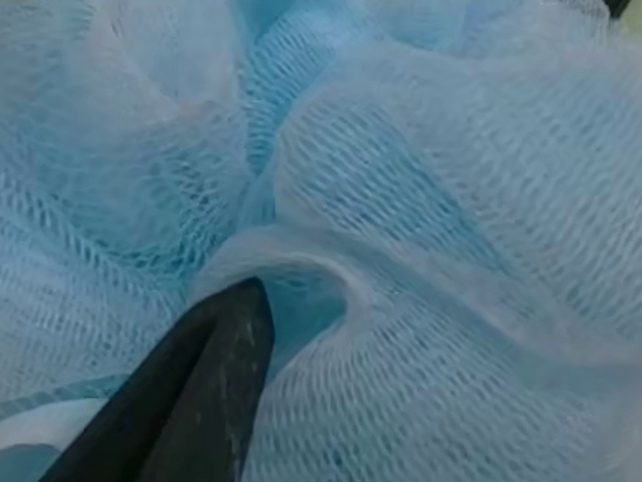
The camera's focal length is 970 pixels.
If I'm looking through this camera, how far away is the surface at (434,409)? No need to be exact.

About 10 cm.

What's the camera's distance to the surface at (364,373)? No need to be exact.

The camera is 11 cm from the surface at (364,373).

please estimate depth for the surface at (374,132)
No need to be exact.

10 cm or so.

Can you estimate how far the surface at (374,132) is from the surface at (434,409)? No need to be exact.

It comes to 3 cm.

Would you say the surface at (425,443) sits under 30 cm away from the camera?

yes

